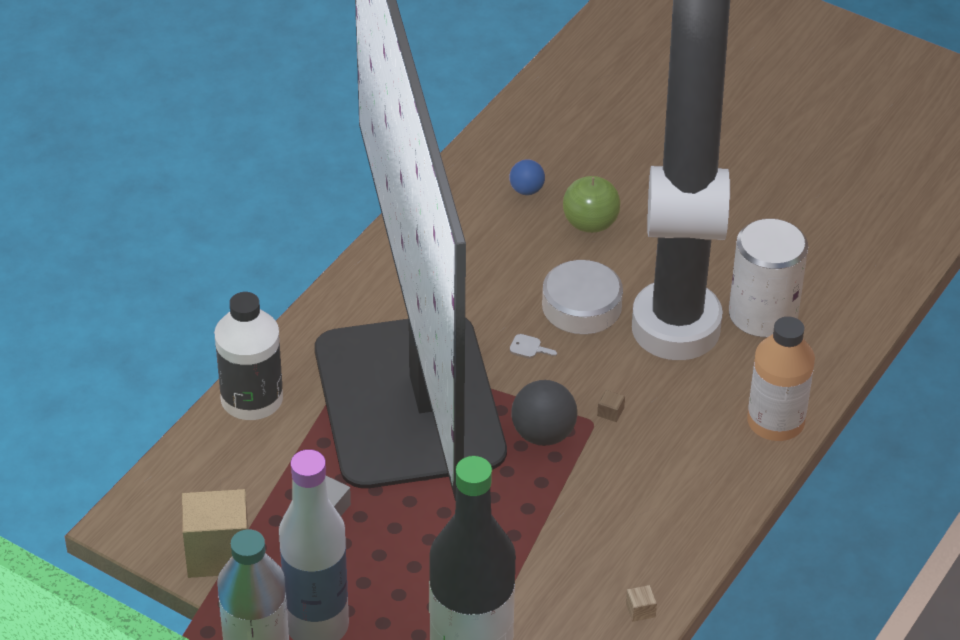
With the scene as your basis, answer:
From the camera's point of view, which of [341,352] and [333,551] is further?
[341,352]

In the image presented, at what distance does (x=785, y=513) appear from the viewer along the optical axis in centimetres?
361.5

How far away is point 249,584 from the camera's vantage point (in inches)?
87.93

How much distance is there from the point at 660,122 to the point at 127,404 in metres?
1.180

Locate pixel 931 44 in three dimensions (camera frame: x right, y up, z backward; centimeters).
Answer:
(54.0, 32.9, -300.1)

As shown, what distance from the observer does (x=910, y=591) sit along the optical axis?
2.168 m

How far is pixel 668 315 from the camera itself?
261.2 centimetres

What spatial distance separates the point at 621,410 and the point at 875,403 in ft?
4.184

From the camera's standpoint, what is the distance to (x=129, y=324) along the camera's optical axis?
3.866m

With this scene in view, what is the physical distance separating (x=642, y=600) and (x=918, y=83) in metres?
0.866

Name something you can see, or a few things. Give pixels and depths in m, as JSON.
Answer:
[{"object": "key", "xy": [528, 347], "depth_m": 2.638}, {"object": "ball", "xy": [527, 177], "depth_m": 2.780}]

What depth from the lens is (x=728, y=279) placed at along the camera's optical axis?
107.02 inches

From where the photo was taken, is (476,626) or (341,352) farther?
(341,352)

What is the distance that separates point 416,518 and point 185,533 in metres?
0.240

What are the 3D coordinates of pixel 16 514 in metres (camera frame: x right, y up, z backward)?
(-0.664, -0.279, -3.598)

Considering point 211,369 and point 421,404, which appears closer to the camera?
point 421,404

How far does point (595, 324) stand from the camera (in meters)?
2.644

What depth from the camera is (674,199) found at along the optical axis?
8.189 feet
